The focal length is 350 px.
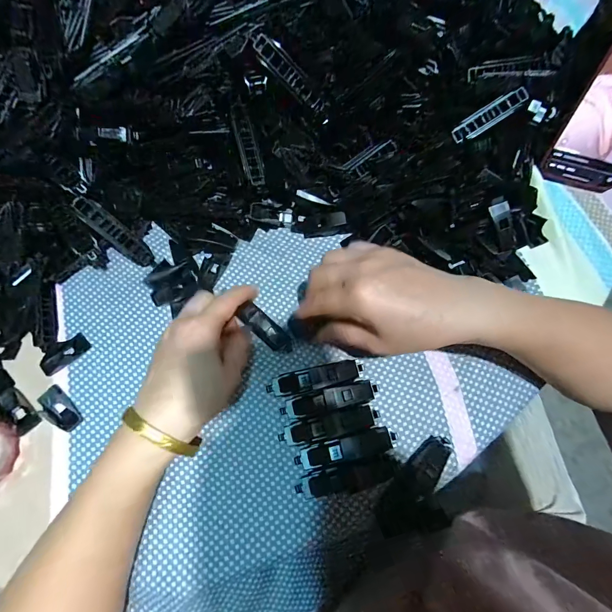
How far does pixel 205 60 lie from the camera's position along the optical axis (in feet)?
0.950

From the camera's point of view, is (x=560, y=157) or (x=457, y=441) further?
(x=560, y=157)

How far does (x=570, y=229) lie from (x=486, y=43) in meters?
0.196

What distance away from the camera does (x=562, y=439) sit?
1.800 ft

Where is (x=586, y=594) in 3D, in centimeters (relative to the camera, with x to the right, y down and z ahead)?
(18.2, 18.7, 22.5)

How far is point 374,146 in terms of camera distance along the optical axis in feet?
1.075

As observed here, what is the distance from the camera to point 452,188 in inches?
12.30

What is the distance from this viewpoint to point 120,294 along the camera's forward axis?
1.052 ft

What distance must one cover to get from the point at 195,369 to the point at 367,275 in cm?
13.2

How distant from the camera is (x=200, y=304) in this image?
27.1 centimetres

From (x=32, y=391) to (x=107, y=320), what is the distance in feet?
0.267

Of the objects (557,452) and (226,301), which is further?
(557,452)

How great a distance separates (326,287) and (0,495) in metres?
0.301

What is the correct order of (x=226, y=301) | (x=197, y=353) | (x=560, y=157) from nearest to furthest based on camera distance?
1. (x=197, y=353)
2. (x=226, y=301)
3. (x=560, y=157)

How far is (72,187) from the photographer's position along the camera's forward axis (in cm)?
29.0

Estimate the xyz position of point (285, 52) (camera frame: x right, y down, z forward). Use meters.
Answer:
(-0.017, -0.212, 0.291)

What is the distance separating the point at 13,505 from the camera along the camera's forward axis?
27.0 centimetres

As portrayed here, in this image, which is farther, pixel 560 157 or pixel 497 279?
pixel 560 157

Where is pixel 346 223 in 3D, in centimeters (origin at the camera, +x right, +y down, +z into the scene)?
(3.9, -7.9, 33.0)

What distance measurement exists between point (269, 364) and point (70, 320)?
0.607 ft

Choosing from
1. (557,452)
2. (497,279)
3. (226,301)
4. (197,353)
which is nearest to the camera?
(197,353)

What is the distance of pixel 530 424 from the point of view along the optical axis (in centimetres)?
55.1

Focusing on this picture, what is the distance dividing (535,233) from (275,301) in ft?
0.834
